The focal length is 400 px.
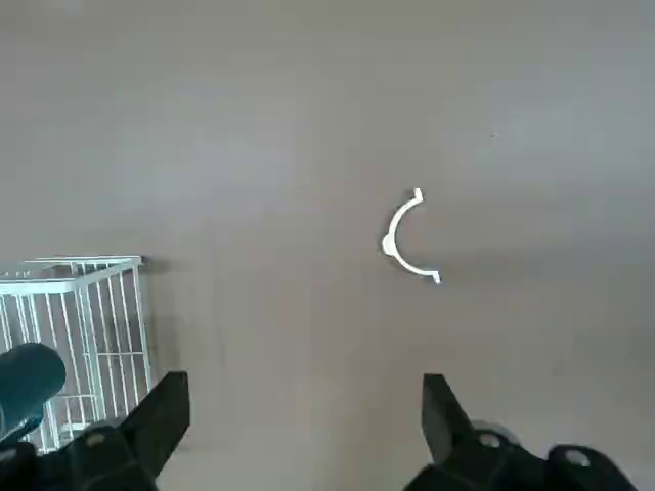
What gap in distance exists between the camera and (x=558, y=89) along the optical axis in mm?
583

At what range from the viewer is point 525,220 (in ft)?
2.01

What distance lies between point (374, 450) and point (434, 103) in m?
0.58

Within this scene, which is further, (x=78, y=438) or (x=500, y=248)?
(x=500, y=248)

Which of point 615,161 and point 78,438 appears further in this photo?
point 615,161

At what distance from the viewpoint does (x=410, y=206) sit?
61.5cm

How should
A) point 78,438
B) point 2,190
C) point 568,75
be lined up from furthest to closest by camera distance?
point 2,190 > point 568,75 > point 78,438

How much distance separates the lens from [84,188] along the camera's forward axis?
0.63 m

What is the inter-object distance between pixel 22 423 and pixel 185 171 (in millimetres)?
408

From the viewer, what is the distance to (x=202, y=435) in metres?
0.69

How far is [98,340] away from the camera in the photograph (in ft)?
2.18

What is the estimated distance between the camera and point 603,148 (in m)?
0.59

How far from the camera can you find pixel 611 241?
614mm

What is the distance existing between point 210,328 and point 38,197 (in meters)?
0.35

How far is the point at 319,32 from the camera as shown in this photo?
0.58m

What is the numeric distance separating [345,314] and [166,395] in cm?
53.4

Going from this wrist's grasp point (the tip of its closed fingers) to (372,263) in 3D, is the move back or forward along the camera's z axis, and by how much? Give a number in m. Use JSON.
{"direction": "forward", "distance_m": 0.477}

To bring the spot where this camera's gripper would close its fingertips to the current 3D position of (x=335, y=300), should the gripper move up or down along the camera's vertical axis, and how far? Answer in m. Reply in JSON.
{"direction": "down", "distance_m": 0.029}

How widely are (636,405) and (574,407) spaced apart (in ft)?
0.32

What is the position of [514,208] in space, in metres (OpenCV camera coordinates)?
(0.286, -0.067, 0.612)

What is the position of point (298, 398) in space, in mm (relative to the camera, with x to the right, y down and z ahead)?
(-52, 250, 671)

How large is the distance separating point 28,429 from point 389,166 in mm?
627

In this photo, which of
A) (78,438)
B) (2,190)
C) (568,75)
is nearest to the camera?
(78,438)

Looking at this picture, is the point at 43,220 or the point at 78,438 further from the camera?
the point at 43,220

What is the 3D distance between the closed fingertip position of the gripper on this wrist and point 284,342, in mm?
515

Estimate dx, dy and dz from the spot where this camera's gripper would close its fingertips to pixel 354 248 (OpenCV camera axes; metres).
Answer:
(0.048, -0.056, 0.474)

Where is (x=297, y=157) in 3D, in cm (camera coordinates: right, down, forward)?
(-4.9, -14.5, 61.1)
